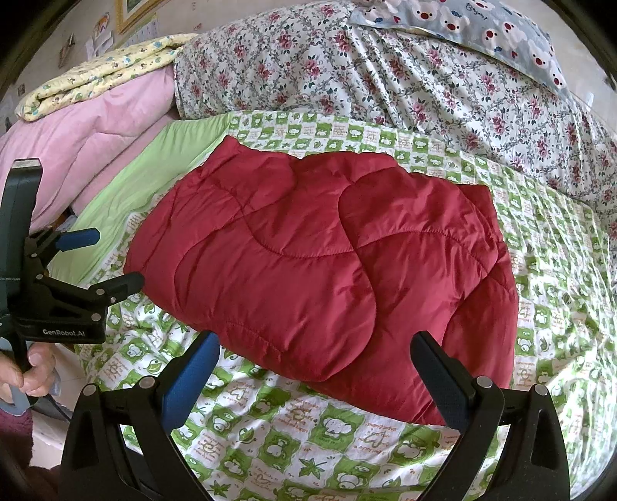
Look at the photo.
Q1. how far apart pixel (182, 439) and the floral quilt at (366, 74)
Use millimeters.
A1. Around 754 millimeters, point to point.

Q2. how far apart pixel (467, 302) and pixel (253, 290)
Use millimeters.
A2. Around 190 millimeters, point to point.

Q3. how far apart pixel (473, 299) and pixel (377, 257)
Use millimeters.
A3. Around 100 millimeters, point to point.

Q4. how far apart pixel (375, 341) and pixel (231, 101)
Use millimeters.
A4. Around 753 millimeters, point to point.

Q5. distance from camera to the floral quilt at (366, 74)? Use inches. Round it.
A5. It's roughly 16 inches from the lens.

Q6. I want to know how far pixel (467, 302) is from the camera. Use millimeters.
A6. Estimated at 179 millimeters.

